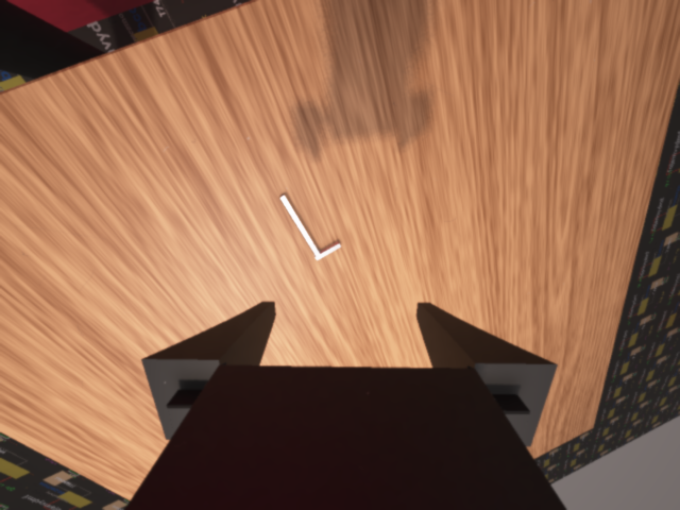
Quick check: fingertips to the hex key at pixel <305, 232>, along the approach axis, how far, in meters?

Approx. 0.150 m.

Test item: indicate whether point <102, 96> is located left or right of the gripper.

Hmm, left.

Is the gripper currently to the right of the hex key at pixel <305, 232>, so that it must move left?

yes

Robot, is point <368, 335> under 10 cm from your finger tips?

no

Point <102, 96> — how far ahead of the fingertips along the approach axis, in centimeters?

Still 10.8 cm.

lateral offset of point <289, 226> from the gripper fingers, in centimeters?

Just about 5.9 cm to the left.

